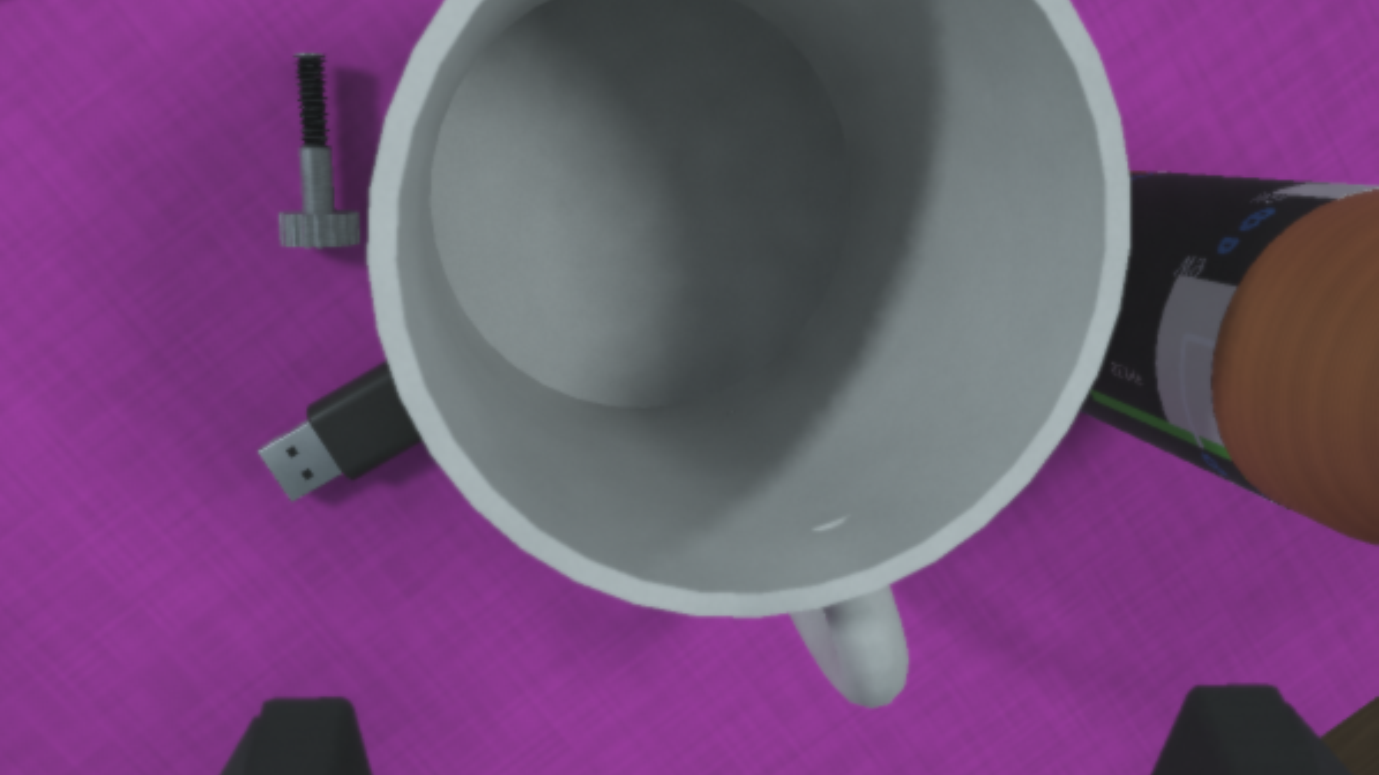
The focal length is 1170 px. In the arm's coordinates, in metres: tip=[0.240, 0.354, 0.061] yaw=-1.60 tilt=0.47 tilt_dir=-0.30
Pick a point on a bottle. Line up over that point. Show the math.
Bottle: at (1253, 337)
Where the gripper would land: (601, 394)
Gap right in the picture ~ 0.082 m
Gap up in the picture ~ 0.022 m
Picture right, in the arm's axes = (cos(yaw), sin(yaw)) = (cos(-1.60), sin(-1.60)) = (-0.029, -1.000)
Picture up, in the arm's axes = (-sin(yaw), cos(yaw)) = (1.000, -0.029)
Move = gap right * picture right + gap up * picture up = 0.082 * (-0.029, -1.000) + 0.022 * (1.000, -0.029) = (0.020, -0.083) m
New position = tip + move = (0.240, 0.354) + (0.020, -0.083) = (0.260, 0.271) m
Distance to move = sqrt(0.020**2 + (-0.083)**2) = 0.085 m
Already lined up (within 0.02 m)? 0.085 >= 0.02, so no
